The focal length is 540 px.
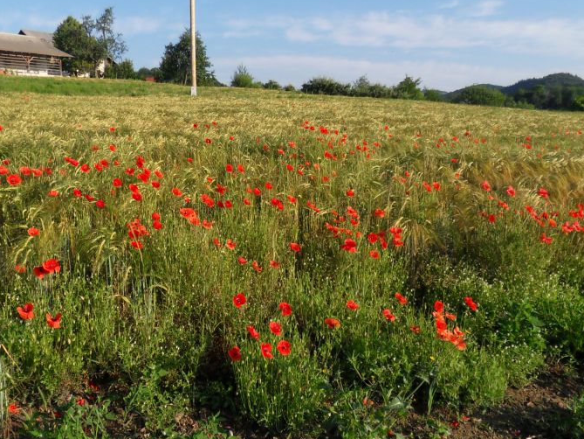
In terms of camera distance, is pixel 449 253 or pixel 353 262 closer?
pixel 353 262

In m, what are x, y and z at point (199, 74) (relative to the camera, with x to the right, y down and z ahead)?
(-11.52, -17.95, 66.42)

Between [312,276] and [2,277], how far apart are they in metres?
1.96

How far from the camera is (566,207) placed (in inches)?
203

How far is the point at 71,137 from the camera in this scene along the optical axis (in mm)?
5964

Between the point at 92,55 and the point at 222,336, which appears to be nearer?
the point at 222,336

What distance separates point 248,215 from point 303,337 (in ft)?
4.81

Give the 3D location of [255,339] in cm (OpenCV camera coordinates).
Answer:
(-18, 58, 264)

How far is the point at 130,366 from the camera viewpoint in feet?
8.49

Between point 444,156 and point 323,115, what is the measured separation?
705 cm

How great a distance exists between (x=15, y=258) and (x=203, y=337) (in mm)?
1190

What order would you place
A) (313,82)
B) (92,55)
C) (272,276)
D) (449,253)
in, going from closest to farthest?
(272,276)
(449,253)
(313,82)
(92,55)

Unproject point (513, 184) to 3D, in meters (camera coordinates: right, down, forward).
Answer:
(2.19, -0.35, 5.58)

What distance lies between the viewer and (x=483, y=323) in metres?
3.22

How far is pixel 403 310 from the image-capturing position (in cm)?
334

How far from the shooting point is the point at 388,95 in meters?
50.8

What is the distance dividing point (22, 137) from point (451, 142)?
547 centimetres

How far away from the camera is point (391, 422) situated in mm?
2388

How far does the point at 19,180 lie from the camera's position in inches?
139

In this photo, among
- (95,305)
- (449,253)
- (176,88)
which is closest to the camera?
(95,305)

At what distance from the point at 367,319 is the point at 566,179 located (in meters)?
3.85

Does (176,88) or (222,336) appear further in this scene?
(176,88)

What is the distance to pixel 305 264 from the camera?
3729 millimetres
